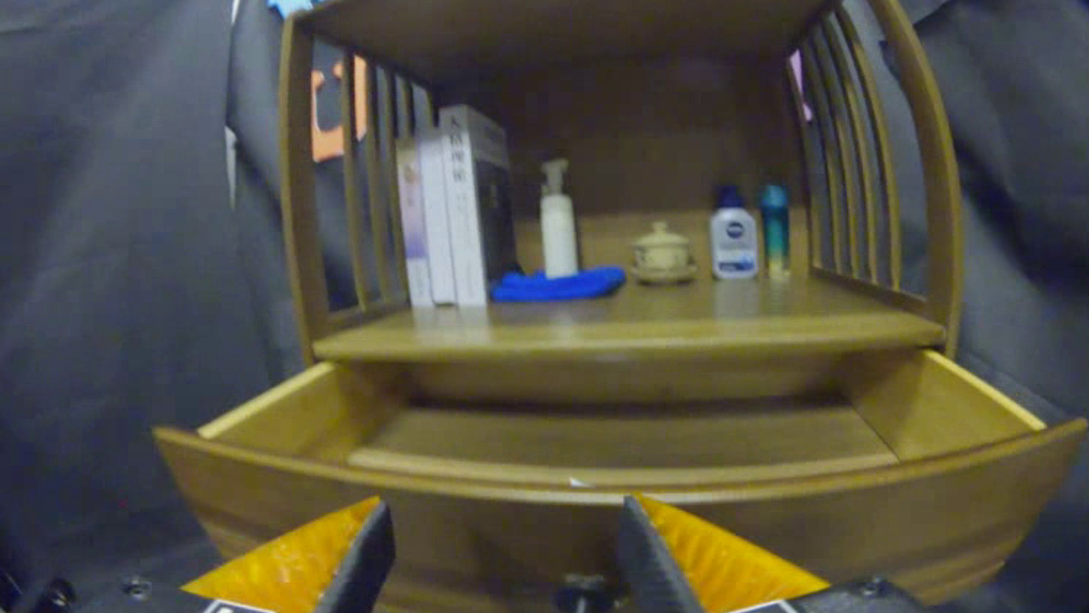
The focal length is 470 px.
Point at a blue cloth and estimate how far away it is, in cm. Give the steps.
Pixel: (596, 282)
Opposite edges: (492, 290), (624, 280)
Span in pixels = sqrt((624 - 492)^2 + (290 - 280)^2) = 132 px
Actual span ≈ 15.4 cm
Depth = focal length * actual span / span in pixels = 470 * 15.4 / 132 = 54.8 cm
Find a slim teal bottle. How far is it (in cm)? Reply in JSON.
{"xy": [771, 202], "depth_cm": 50.8}
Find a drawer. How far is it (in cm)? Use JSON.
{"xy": [888, 472], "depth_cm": 12.9}
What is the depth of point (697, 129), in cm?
51.4
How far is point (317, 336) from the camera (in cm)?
41.1
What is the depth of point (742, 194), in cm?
51.9
